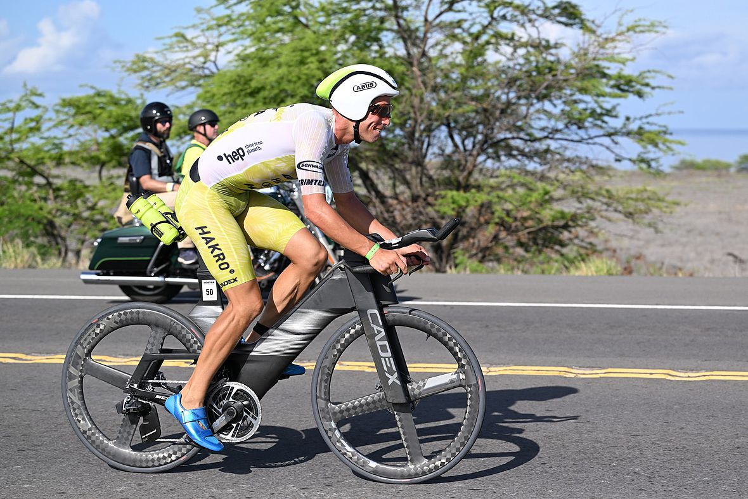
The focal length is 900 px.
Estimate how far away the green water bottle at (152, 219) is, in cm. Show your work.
Opposite edges: (134, 194), (181, 241)
Real span ~ 32.8 cm
Apparent span = sqrt((181 - 134)**2 + (241 - 194)**2) = 66 px
Depth = focal length * real span / apparent span = 900 * 32.8 / 66 = 447.3 cm
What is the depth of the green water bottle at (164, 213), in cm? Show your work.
Opposite edges: (145, 193), (171, 244)
Real span ~ 28.5 cm
Apparent span = sqrt((171 - 145)**2 + (244 - 193)**2) = 57 px
Depth = focal length * real span / apparent span = 900 * 28.5 / 57 = 450.0 cm
